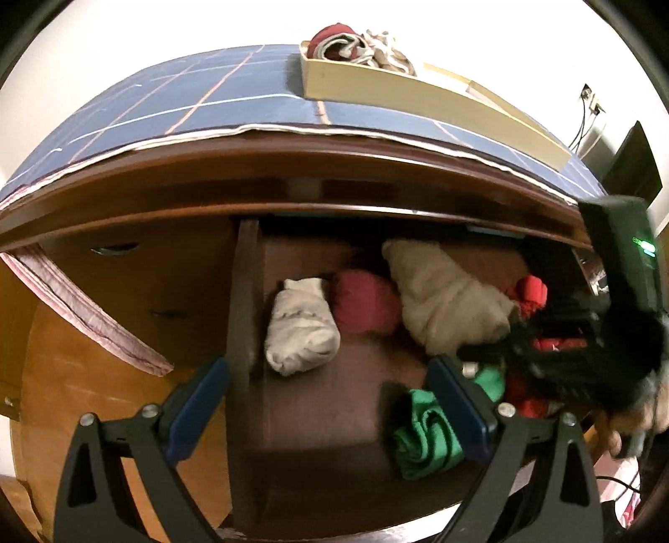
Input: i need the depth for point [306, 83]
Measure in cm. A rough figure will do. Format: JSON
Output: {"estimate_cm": 14}
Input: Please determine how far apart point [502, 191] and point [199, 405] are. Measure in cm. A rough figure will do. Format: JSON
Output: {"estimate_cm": 21}
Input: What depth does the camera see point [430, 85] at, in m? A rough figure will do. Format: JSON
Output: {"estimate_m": 0.14}
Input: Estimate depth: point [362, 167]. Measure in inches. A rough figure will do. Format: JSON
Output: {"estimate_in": 5}
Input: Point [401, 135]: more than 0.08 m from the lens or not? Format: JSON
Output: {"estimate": true}
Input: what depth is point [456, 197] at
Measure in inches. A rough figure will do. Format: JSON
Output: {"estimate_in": 6}
